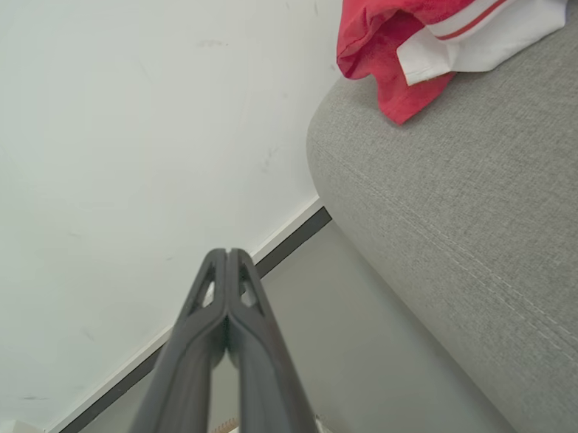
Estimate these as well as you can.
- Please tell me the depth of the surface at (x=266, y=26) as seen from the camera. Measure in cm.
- 59.7 cm
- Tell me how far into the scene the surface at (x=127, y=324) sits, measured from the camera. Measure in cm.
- 79.4 cm
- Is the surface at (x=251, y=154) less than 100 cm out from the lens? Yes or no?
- yes
